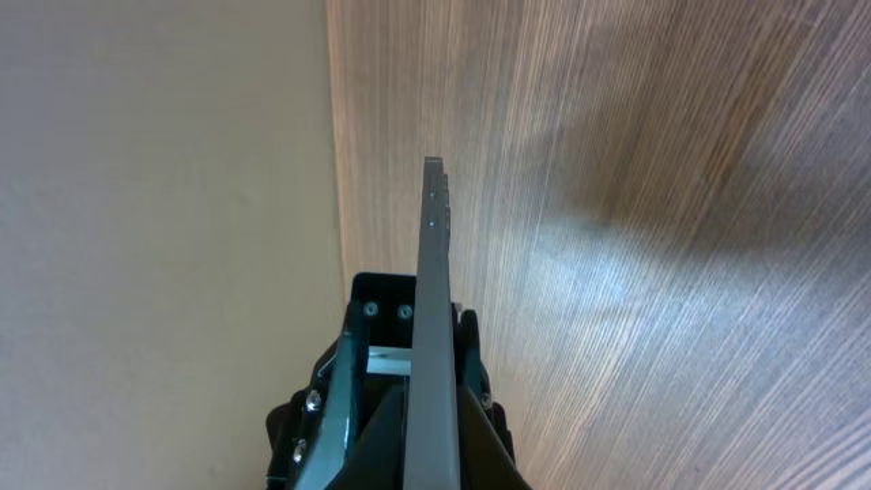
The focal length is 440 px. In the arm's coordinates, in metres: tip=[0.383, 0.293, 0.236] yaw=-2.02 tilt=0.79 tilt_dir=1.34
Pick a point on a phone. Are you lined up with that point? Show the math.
Phone: pixel (434, 313)
Spot straight below the gripper: (744, 134)
Gap right in the image ~ -0.009 m
Gap up in the image ~ 0.014 m (measured in the arm's xy plane; from this camera angle, the point appears below the landing spot)
Image right, in the arm's axes = (cos(yaw), sin(yaw)) = (cos(-2.02), sin(-2.02)) = (-0.434, -0.901)
Image up, in the arm's axes = (-sin(yaw), cos(yaw)) = (0.901, -0.434)
Move = gap right * image right + gap up * image up = -0.009 * (-0.434, -0.901) + 0.014 * (0.901, -0.434) = (0.017, 0.002) m
Goal = tip + move = (0.383, 0.293) + (0.017, 0.002) = (0.400, 0.295) m
Distance to move = sqrt(0.017**2 + 0.002**2) = 0.017 m
Lined up (within 0.02 m)? 0.017 < 0.02, so yes
